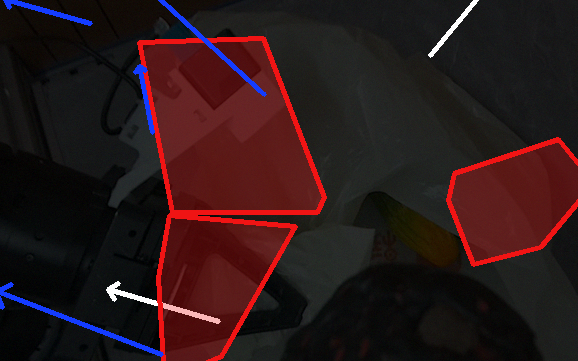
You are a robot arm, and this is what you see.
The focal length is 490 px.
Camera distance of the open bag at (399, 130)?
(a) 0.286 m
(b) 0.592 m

(a) 0.286 m

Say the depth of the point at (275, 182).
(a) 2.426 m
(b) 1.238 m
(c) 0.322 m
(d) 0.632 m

(c) 0.322 m

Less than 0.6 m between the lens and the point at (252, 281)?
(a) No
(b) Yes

(b) Yes

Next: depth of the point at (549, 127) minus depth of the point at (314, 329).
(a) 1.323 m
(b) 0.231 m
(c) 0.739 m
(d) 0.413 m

(d) 0.413 m

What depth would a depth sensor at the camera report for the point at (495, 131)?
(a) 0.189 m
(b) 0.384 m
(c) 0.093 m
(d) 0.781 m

(b) 0.384 m

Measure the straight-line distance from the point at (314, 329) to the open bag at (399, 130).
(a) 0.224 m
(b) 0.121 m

(a) 0.224 m

